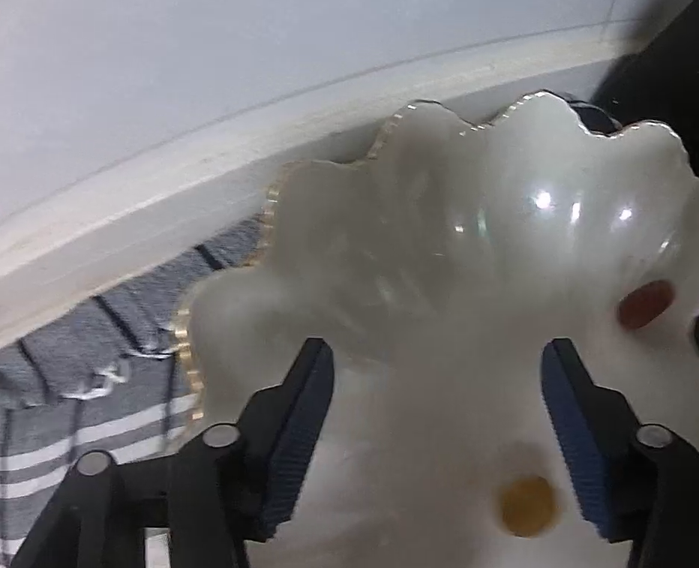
Q1. What distance separates pixel <409, 362> from pixel <580, 527> in mm?
A1. 106 mm.

Q2. Pixel <56, 340> or pixel <222, 340>, farther from camera?
A2. Pixel <56, 340>.

Q3. What's the camera depth reading for pixel <580, 527> in mm?
A3. 159 mm.

Q4. How far off is pixel <172, 218> from whoever took this picture in mm?
A4. 225 mm.

Q5. Estimate the real-world distance between pixel <121, 451> and pixel <172, 218>. Give it in mm.
A5. 120 mm.

